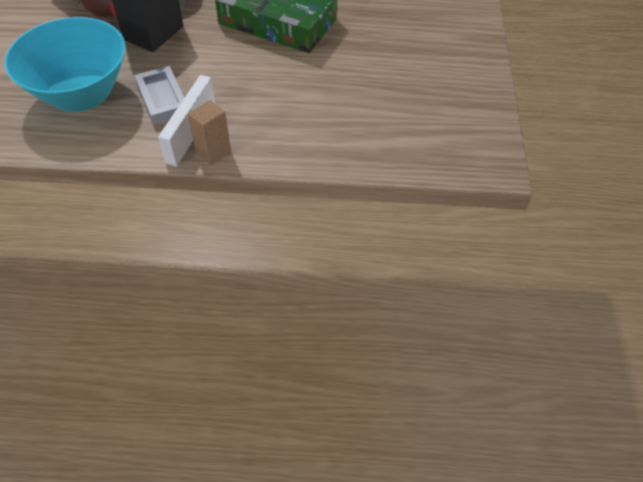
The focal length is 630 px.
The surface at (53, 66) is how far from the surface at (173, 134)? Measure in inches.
9.4
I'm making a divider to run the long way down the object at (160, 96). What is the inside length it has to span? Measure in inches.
2.5
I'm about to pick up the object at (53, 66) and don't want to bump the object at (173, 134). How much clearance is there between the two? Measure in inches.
3.6
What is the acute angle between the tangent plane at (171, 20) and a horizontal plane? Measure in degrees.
90
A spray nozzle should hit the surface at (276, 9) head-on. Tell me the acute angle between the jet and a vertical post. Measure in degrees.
0
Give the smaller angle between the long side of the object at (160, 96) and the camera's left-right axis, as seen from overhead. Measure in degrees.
66
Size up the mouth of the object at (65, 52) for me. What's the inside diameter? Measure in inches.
5.5
